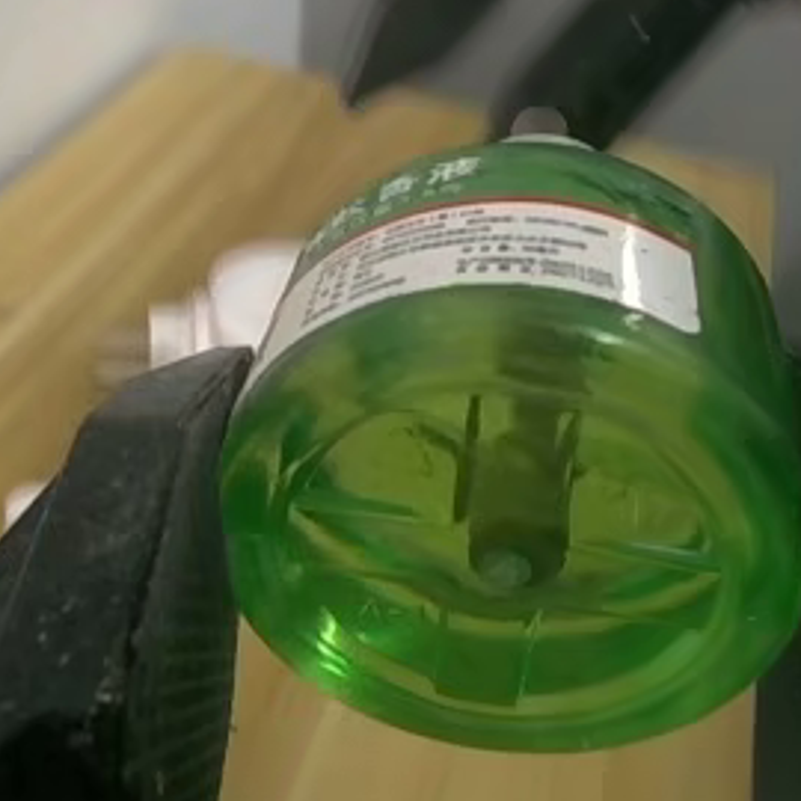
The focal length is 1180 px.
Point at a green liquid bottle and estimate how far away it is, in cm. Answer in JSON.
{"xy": [514, 482], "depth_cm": 8.4}
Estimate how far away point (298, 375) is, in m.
0.084
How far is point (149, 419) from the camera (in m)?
0.083
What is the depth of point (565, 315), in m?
0.079
